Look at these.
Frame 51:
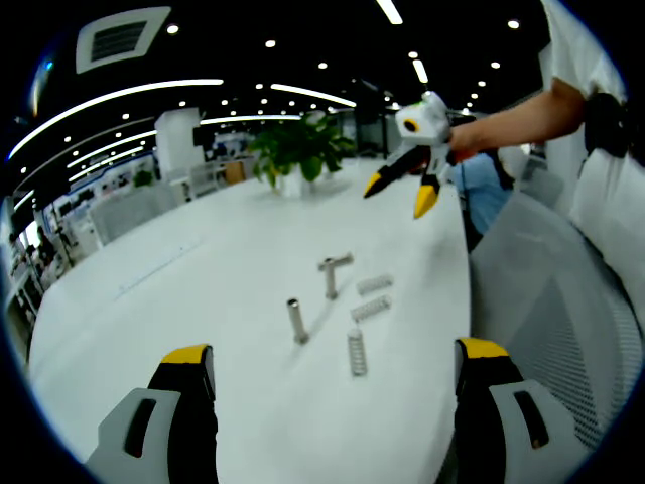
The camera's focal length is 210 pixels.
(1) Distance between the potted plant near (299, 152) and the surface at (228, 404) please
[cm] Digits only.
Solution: 68.0
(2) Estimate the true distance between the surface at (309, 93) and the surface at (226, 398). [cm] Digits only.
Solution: 626.9
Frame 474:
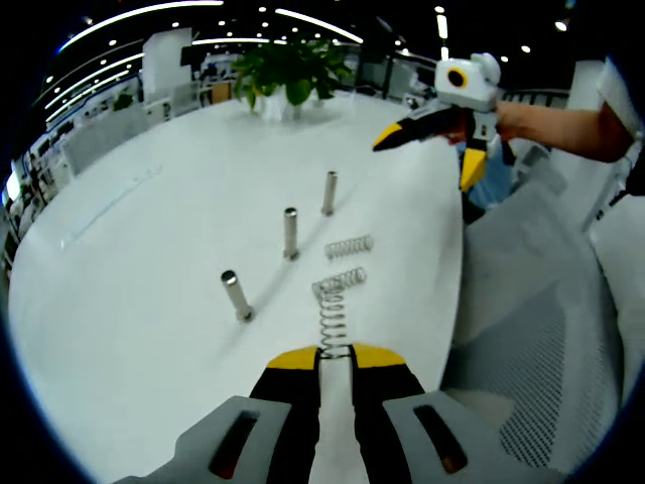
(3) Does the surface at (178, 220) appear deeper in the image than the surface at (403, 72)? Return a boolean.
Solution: false
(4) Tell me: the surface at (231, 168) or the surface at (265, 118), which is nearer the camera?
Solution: surface at (231, 168)
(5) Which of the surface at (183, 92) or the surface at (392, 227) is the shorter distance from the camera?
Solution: surface at (392, 227)
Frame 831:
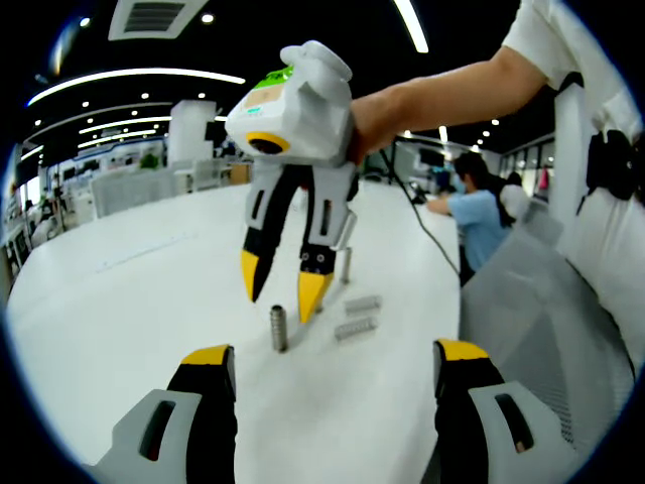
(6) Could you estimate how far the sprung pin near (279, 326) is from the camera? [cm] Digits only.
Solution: 18.9
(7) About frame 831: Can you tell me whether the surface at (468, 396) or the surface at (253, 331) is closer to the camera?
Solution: surface at (468, 396)
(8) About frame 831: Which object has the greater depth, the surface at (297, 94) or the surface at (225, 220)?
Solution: surface at (225, 220)
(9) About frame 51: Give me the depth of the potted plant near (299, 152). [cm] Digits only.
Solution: 64.8
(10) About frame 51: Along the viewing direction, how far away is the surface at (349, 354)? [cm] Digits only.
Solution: 20.2
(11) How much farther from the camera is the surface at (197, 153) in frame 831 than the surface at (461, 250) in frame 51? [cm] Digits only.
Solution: 382.7
